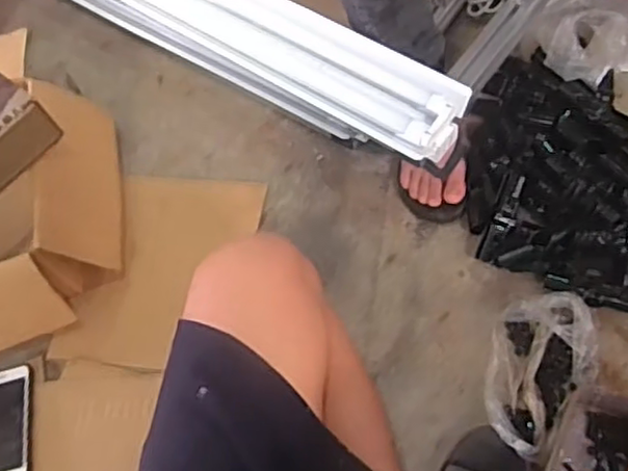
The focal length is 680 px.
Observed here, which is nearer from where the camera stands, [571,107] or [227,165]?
[571,107]

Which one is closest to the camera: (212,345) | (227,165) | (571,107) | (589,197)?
(212,345)

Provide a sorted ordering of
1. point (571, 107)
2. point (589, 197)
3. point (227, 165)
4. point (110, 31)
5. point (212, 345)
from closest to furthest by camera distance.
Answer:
1. point (212, 345)
2. point (589, 197)
3. point (571, 107)
4. point (227, 165)
5. point (110, 31)

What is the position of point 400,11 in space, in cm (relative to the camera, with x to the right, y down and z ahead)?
(11.9, -30.5, 91.4)

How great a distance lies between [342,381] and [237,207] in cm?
49.5

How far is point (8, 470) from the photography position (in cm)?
93.0

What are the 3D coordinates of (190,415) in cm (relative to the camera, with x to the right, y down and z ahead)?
(-9.5, 14.0, 55.8)

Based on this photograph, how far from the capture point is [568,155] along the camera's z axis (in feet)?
3.09

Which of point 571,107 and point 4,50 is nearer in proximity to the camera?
point 571,107

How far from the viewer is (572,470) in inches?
32.10

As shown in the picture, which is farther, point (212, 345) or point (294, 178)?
point (294, 178)

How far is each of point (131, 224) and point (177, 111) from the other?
22.6 centimetres

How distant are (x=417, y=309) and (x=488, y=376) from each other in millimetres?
131

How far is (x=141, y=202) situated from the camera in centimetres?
107.2

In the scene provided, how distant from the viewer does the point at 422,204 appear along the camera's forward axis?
97.8 cm

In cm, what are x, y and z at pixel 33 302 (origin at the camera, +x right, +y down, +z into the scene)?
(-38.3, 9.0, 99.2)

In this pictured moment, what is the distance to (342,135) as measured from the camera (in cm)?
97.4

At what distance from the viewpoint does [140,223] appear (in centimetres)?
105.5

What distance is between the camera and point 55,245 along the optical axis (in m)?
0.99

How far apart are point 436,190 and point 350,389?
17.08 inches

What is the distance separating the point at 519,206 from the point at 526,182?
0.121ft

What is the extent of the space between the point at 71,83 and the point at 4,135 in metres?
0.34

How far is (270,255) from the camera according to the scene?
614 mm
